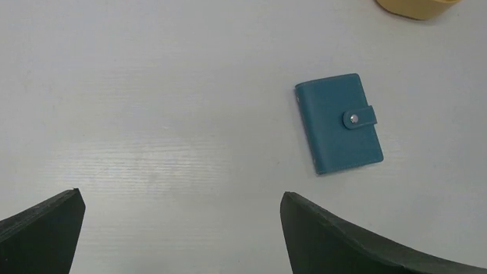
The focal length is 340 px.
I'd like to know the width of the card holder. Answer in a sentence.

It measures about 7.9 cm.

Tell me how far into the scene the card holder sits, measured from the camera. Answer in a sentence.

The camera is 37.0 cm from the card holder.

